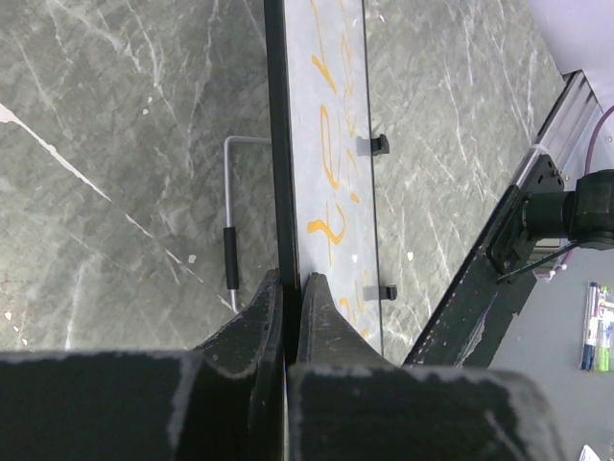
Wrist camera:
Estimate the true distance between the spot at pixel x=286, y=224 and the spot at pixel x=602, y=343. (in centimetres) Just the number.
75.5
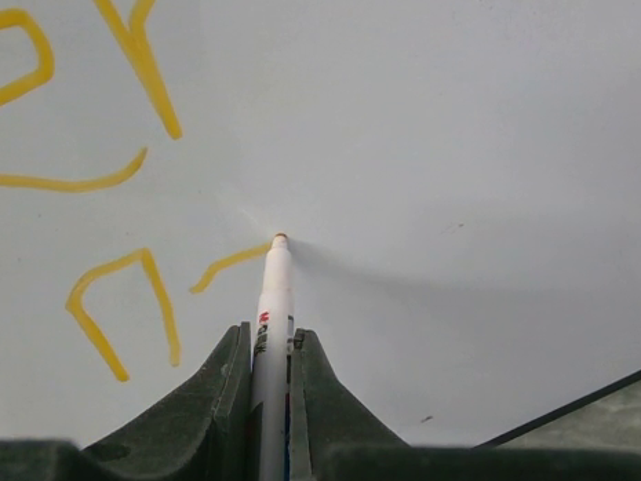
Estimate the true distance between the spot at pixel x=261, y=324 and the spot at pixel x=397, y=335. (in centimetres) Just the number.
8.9
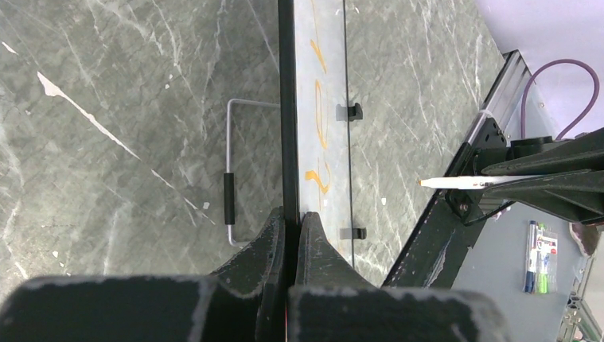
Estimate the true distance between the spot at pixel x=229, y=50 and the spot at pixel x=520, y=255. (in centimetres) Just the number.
64.8
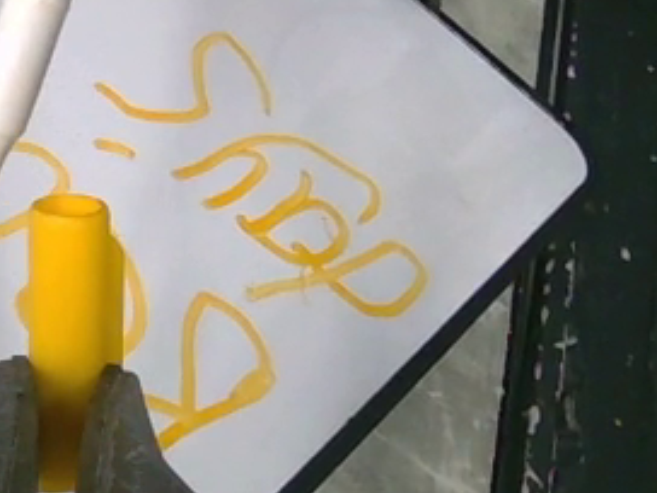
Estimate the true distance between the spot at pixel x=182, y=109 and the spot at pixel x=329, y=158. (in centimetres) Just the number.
4.9
